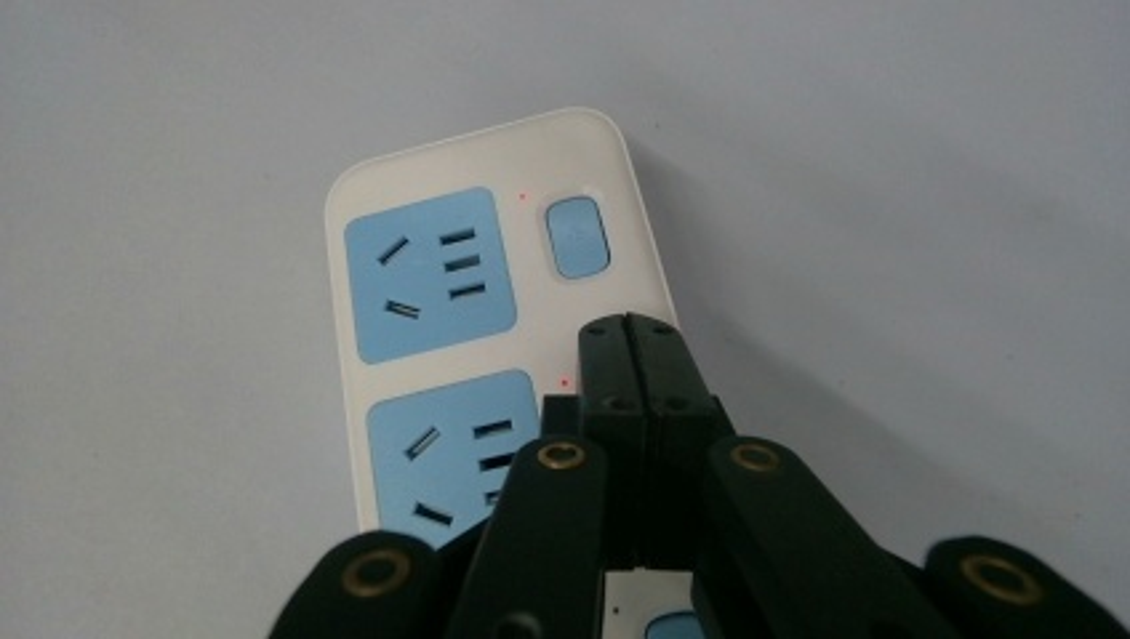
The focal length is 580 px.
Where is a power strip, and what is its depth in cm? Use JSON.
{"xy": [489, 232], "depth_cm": 12.3}
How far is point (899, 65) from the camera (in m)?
0.15
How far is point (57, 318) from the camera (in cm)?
16.3
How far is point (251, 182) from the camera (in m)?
0.17
